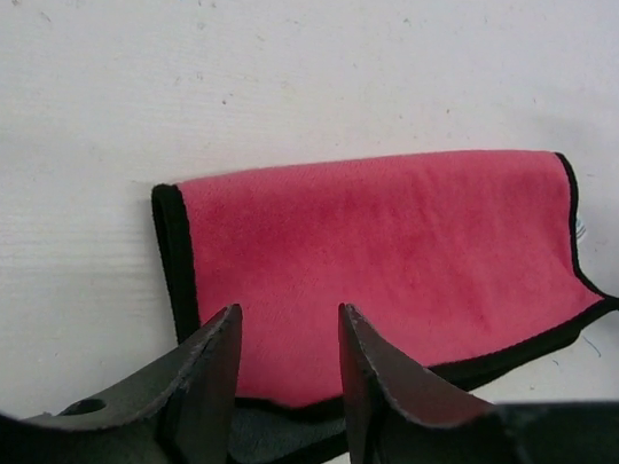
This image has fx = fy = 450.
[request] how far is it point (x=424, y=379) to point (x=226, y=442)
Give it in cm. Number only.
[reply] 5.9
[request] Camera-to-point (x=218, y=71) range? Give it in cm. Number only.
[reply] 24.2
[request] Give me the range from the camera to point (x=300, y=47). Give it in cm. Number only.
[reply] 26.9
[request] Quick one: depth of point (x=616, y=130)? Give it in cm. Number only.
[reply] 40.9
